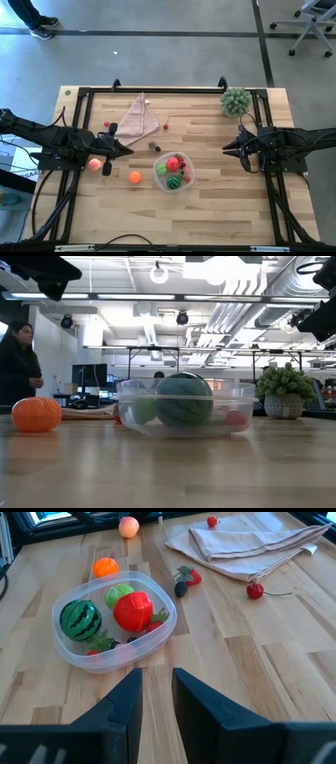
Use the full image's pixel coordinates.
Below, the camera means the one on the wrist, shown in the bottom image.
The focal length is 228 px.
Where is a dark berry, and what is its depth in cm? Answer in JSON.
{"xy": [180, 588], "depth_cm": 38.4}
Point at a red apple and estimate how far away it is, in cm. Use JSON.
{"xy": [133, 611], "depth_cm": 30.5}
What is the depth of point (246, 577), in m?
0.384
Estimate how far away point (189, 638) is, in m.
0.326
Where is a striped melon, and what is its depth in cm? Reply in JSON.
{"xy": [81, 618], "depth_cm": 30.3}
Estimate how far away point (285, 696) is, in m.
0.248
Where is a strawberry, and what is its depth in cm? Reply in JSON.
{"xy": [193, 576], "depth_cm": 39.4}
